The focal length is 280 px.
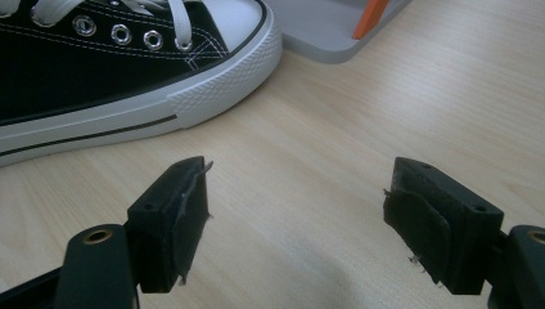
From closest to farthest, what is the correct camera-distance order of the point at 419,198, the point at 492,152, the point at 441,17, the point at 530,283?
the point at 530,283, the point at 419,198, the point at 492,152, the point at 441,17

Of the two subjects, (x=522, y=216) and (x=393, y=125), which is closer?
(x=522, y=216)

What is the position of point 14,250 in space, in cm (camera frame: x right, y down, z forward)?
(-12.8, 4.8, 13.8)

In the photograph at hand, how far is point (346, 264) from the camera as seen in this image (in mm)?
136

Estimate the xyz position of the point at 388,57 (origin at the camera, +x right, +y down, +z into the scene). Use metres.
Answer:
(0.101, -0.084, 0.240)

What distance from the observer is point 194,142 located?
0.181 metres

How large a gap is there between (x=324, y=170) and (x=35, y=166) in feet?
0.576

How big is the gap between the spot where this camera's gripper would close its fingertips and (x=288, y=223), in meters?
0.047

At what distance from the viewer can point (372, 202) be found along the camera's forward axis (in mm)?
157

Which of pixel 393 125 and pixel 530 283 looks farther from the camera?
pixel 393 125

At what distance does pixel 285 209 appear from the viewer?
6.05 inches

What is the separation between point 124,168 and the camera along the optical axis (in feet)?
0.552

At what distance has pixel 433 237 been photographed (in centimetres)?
7.4

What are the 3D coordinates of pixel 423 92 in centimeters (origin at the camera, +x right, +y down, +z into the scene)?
(11.6, -4.8, 21.3)

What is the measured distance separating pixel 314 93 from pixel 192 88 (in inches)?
3.61

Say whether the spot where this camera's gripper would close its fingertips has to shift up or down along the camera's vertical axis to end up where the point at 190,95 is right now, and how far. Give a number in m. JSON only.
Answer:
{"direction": "up", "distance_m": 0.041}

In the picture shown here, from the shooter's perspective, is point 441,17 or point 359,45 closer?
point 359,45

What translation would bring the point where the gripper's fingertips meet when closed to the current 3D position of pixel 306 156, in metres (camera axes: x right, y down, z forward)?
(0.013, -0.005, 0.063)

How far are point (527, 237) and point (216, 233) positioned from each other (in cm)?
12.1

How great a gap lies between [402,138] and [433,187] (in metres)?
0.120

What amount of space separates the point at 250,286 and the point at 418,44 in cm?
24.9

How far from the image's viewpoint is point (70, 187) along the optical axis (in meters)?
0.160

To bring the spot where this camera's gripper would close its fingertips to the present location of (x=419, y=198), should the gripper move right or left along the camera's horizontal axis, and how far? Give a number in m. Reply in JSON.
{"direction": "right", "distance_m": 0.033}

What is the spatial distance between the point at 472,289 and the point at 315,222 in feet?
0.277

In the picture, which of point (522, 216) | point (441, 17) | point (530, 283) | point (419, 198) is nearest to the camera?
point (530, 283)

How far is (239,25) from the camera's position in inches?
7.05

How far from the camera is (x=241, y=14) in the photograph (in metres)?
0.184
